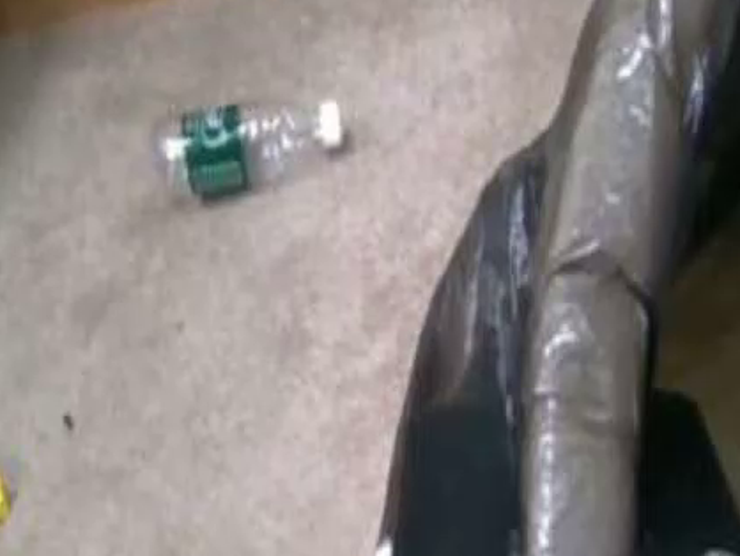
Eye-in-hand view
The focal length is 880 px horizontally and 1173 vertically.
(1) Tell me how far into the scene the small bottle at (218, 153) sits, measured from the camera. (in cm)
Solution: 80.7
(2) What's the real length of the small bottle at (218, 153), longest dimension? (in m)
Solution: 0.168
